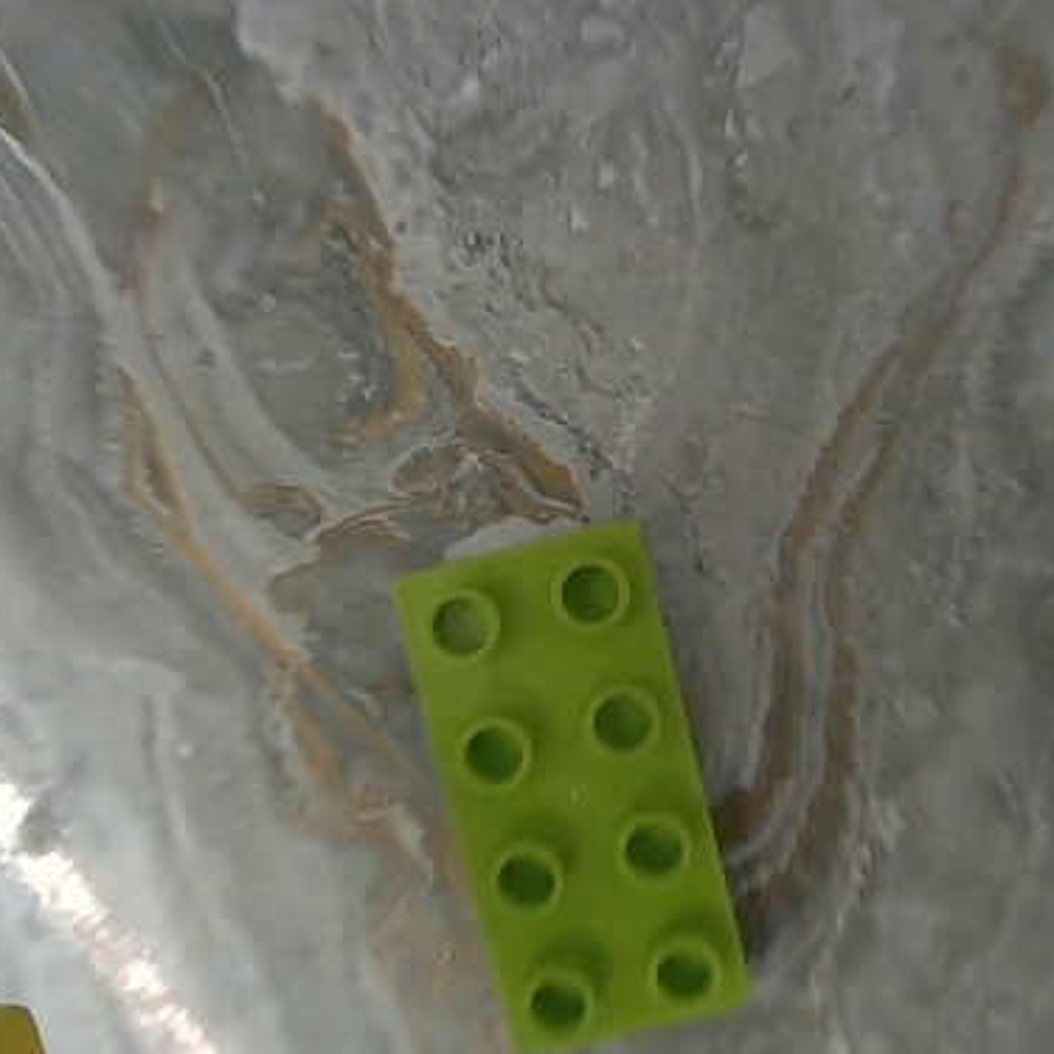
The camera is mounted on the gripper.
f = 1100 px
| width (the loose green brick) | 31 mm |
| the loose green brick camera depth | 136 mm |
| length of the loose green brick | 63 mm |
